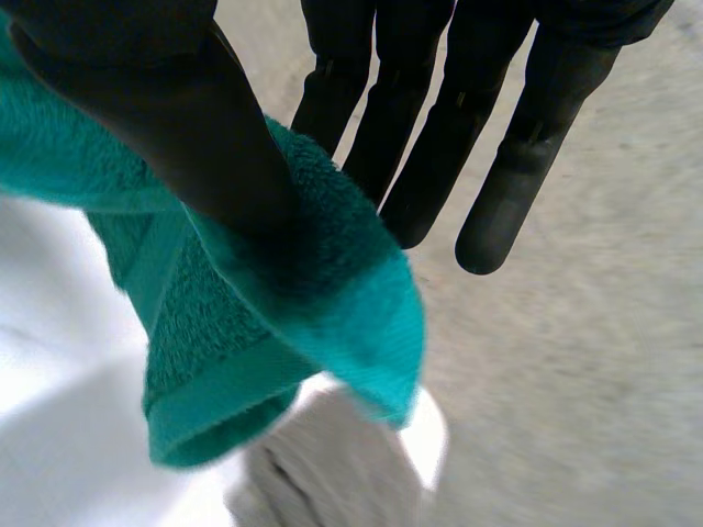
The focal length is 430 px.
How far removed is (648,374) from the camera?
617 millimetres

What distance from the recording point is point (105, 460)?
303mm

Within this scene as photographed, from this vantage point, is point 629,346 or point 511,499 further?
point 511,499

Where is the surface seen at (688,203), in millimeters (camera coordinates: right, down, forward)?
(441, -73, 556)

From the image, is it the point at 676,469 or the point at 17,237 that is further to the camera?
the point at 676,469

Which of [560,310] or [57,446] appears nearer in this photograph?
[57,446]

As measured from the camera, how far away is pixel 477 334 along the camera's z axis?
69.9 centimetres

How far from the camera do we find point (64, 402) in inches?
11.90

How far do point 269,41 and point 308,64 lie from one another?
0.082 meters

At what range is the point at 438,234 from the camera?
687 millimetres

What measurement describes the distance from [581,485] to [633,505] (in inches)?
2.88

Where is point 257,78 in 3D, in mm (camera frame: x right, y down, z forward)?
(-155, -312, 742)

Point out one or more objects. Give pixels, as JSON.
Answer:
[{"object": "towel", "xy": [276, 318]}]

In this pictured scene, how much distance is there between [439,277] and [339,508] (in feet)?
1.395

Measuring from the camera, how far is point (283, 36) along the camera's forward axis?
70.8 centimetres

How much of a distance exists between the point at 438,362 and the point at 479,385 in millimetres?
75

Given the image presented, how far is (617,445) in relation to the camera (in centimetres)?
65.4

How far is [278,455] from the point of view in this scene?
14.08 inches
